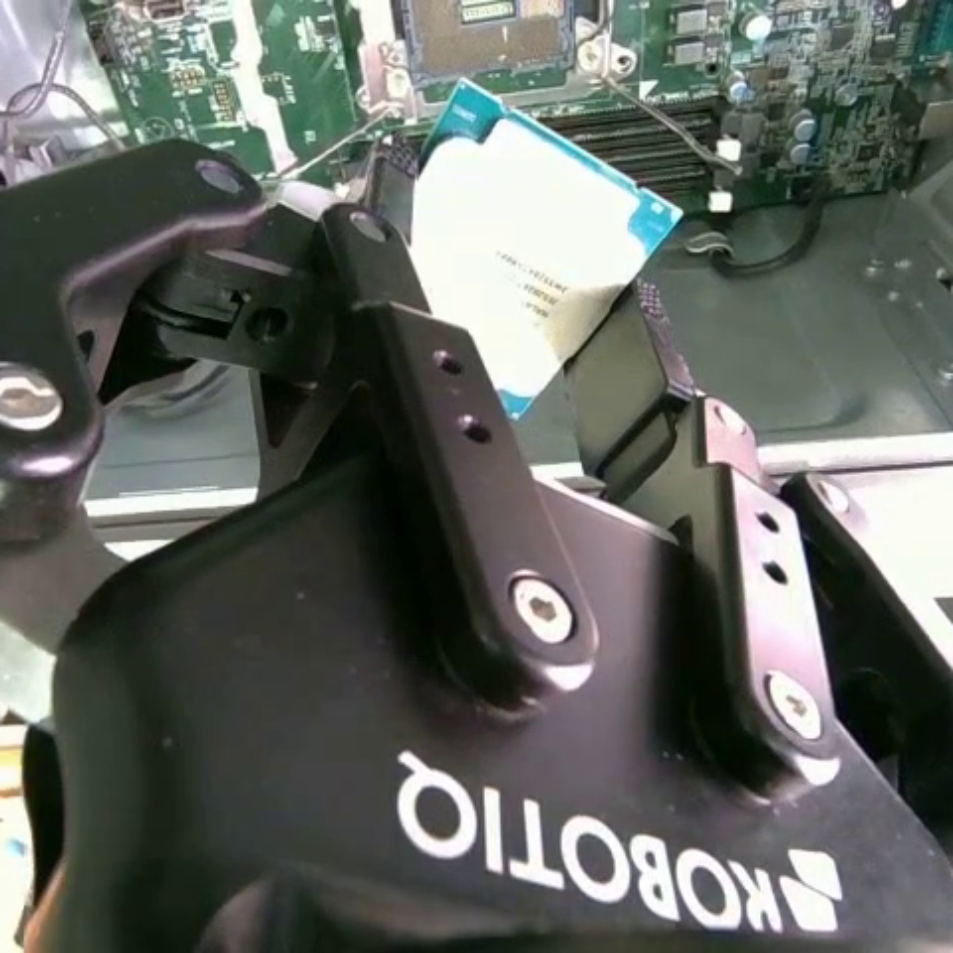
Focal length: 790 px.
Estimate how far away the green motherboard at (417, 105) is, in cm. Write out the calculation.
Physical size ≈ 29.4 cm
Endpoints: (122, 105), (920, 105)
Apparent size = 920 − 122 = 798 px
Distance from the camera = focal length × physical size / apparent size = 790 × 29.4 / 798 = 29.1 cm
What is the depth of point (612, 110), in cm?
29.3
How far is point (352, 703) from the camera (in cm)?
5.6
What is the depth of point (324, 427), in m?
0.094
